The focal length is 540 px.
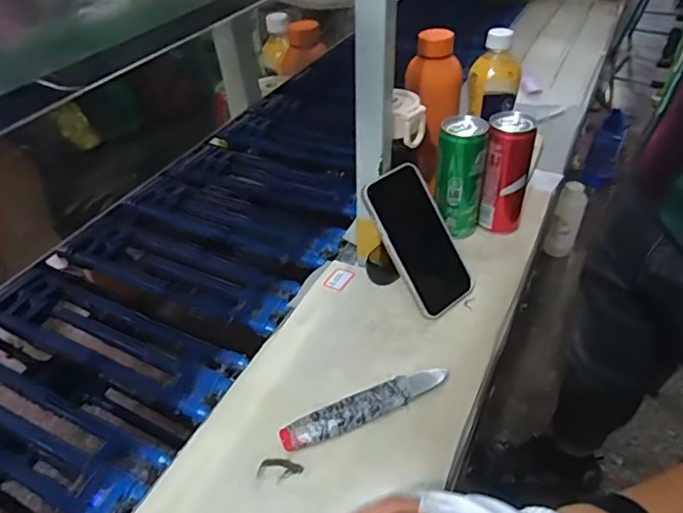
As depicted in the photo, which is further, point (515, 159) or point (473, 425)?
point (515, 159)

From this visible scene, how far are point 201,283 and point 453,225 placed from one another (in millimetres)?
347

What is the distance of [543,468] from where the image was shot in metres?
1.07

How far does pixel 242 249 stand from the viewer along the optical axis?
2.667 ft

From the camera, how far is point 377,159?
23.08 inches

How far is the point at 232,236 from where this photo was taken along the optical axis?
2.763 ft

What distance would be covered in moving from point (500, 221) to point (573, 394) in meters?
0.39

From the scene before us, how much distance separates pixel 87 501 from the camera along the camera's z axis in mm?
519

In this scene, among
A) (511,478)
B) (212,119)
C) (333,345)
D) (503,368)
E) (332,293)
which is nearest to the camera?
(333,345)

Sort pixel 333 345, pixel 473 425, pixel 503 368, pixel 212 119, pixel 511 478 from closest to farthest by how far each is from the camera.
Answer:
pixel 473 425, pixel 333 345, pixel 212 119, pixel 511 478, pixel 503 368

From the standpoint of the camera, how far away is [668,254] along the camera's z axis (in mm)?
592

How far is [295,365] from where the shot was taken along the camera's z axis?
552 millimetres

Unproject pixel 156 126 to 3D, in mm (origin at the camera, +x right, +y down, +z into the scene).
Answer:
(-317, -221, 924)

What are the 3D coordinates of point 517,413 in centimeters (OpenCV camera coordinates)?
(41.3, 36.8, 128.6)

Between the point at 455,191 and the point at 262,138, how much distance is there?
21.47 inches

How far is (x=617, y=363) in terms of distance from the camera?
825 millimetres

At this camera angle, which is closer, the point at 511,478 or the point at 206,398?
the point at 206,398

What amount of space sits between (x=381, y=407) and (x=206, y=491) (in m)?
0.17

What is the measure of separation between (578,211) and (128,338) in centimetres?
133.7

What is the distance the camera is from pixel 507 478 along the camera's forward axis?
3.565 ft

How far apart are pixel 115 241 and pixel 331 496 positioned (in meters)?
0.54

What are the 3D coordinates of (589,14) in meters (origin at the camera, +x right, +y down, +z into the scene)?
(0.639, -0.623, 1.419)

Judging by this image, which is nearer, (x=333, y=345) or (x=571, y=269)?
(x=333, y=345)
